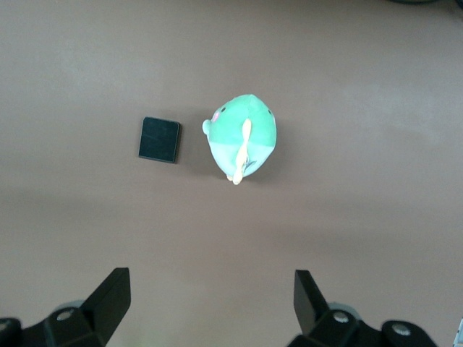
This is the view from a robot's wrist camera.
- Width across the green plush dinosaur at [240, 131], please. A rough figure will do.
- about 4 in
